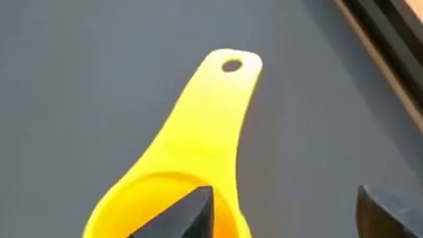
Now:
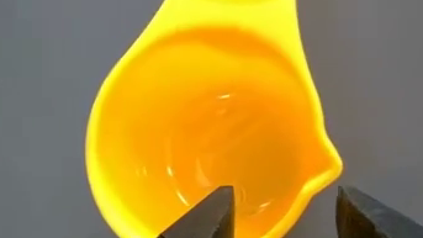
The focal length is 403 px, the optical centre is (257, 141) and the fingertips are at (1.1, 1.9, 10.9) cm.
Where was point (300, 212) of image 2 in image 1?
out of view
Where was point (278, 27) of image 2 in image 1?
[222, 175]
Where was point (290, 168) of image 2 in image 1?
out of view
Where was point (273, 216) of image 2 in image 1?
out of view
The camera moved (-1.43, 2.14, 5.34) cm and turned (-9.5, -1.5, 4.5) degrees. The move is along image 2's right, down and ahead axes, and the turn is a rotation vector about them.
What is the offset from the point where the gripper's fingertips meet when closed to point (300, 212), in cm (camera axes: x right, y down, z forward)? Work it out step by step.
In image 1: out of view, so can't triangulate
Depth ~ 11.0 cm
Right of the camera = (x - centre x) * depth / focal length = (300 - 257) * 11.0 / 403 = 1.2 cm
Down from the camera = (y - centre y) * depth / focal length = (212 - 141) * 11.0 / 403 = 1.9 cm
From the fingertips = (right, down, depth) - fingertips = (1.2, 1.9, 11.0) - (1.1, 1.9, 10.9) = (0.1, 0.0, 0.1) cm
If I closed now, would that point be between the fingertips? yes
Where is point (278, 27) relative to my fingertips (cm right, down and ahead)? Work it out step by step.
In image 1: (222, 175)
Lens distortion: small
Without the rotation = (222, 175) rotated by (9.5, 1.5, -4.5) degrees = (233, 110)
Parallax in y = 110 - 27 = 83 px
Pixels from centre = 110 - 141 = -31 px
Depth = (focal length * move down - pixels from centre * move ahead) / parallax = (403 * 2.14 - (-31) * 5.34) / 83 = (862.42 - (-165.54)) / 83 = 1027.96 / 83 = 12.4 cm
Right of the camera = (x - centre x) * depth / focal length = (278 - 257) * 12.4 / 403 = 0.6 cm
Down from the camera = (y - centre y) * depth / focal length = (27 - 141) * 12.4 / 403 = -3.5 cm
From the fingertips = (right, down, depth) - fingertips = (0.6, -3.5, 12.4) - (1.1, 1.9, 10.9) = (-0.5, -5.4, 1.5) cm
If I closed now, would that point be between the fingertips? no
